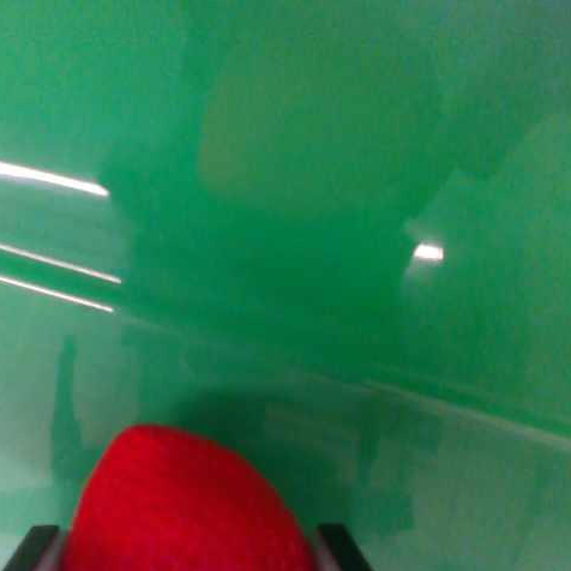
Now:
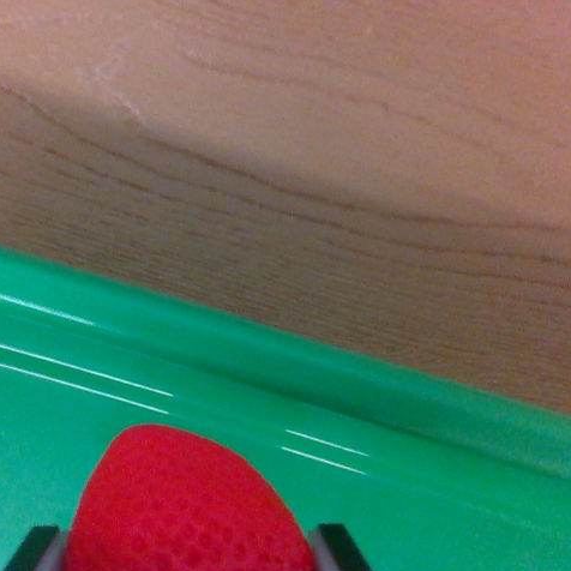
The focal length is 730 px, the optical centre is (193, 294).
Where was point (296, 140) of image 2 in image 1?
out of view
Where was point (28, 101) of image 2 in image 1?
out of view
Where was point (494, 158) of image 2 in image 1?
out of view
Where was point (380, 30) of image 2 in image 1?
out of view
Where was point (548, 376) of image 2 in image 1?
out of view
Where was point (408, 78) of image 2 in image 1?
out of view
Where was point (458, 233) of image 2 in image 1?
out of view
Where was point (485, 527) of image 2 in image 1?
out of view
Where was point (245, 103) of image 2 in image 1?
out of view
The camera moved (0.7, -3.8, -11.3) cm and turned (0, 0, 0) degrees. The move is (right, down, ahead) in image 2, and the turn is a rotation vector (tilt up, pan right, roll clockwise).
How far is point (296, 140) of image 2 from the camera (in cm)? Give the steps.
Match in image 1: out of view, so can't triangulate
Depth by eye ≈ 28.5 cm
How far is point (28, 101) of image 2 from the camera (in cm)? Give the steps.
Match in image 1: out of view, so can't triangulate
Depth by eye ≈ 28.7 cm
